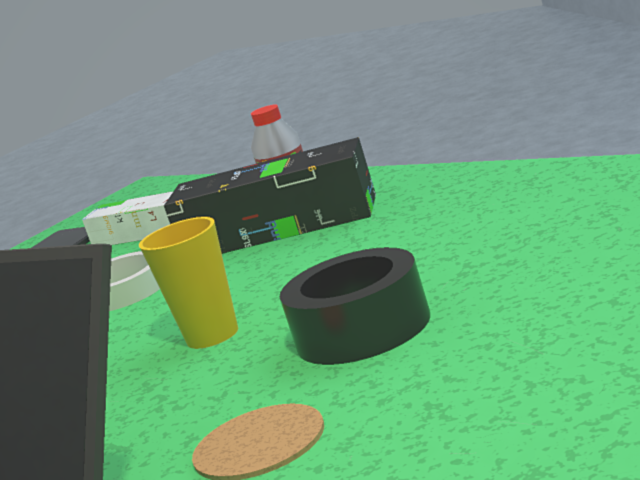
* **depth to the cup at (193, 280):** 4 feet.
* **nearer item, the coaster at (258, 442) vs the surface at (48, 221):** The coaster at (258, 442).
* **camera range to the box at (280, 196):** 4 feet.
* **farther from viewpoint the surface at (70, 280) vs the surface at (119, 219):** The surface at (119, 219).
